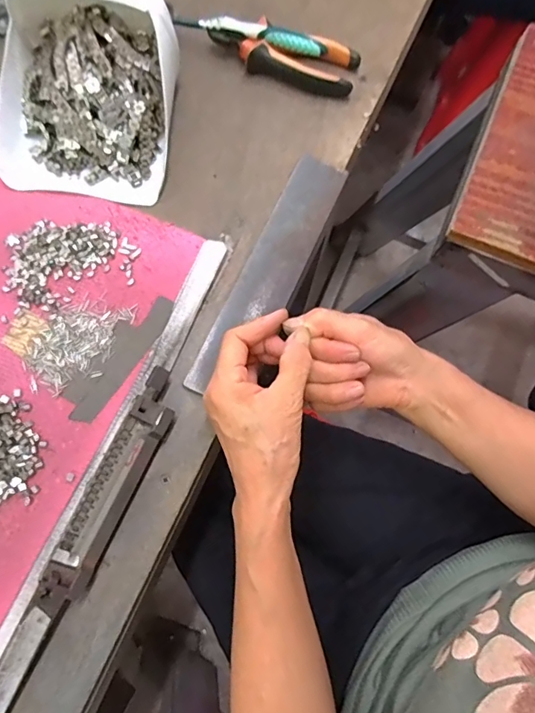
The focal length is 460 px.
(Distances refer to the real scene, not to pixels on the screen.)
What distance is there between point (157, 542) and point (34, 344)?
190 millimetres

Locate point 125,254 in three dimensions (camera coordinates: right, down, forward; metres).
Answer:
(-0.124, -0.089, 0.396)

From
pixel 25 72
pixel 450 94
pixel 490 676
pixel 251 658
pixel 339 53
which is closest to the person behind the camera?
pixel 490 676

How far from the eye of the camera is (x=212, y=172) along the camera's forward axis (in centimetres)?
43.6

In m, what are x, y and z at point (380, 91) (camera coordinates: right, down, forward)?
(0.114, -0.268, 0.467)

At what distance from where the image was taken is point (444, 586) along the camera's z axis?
15.77 inches

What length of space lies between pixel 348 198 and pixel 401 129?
0.803 feet

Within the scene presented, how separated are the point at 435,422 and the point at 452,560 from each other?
5.86 inches

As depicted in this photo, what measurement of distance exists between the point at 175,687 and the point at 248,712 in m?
0.64

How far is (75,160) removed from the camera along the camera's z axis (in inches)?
16.38

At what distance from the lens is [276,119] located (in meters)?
0.46

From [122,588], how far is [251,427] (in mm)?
167

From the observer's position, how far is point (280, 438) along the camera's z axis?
0.985ft

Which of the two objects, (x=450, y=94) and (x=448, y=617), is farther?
(x=450, y=94)

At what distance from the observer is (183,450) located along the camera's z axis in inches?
14.49

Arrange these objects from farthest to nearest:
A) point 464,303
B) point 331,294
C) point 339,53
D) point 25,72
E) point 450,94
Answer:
point 450,94 → point 331,294 → point 464,303 → point 339,53 → point 25,72

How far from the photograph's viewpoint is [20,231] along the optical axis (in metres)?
0.40

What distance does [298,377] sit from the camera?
314 mm

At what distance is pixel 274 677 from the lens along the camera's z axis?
0.948ft

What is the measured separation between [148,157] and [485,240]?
340 mm

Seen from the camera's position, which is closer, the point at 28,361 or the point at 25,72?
the point at 28,361

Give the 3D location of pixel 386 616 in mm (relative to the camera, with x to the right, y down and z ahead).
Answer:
(108, 235, 416)

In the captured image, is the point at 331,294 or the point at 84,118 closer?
the point at 84,118
